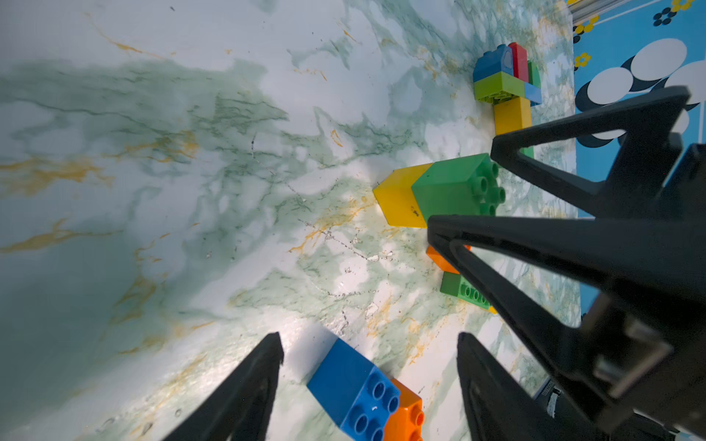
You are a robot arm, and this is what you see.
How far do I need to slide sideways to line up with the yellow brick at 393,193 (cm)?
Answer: right 2.1
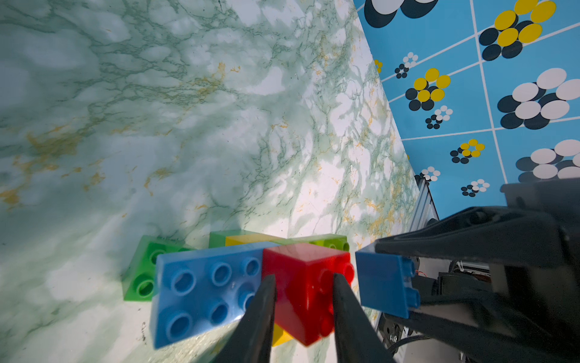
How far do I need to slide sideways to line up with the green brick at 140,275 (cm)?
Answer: left 9.6
